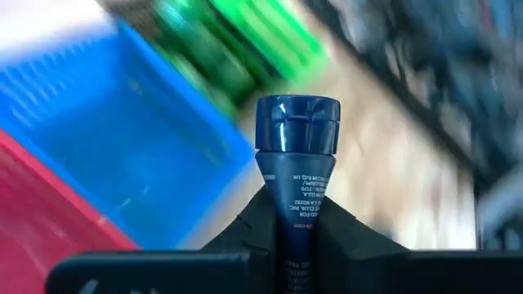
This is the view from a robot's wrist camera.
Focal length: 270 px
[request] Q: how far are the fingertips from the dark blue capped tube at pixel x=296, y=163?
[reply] Roughly 0.036m.
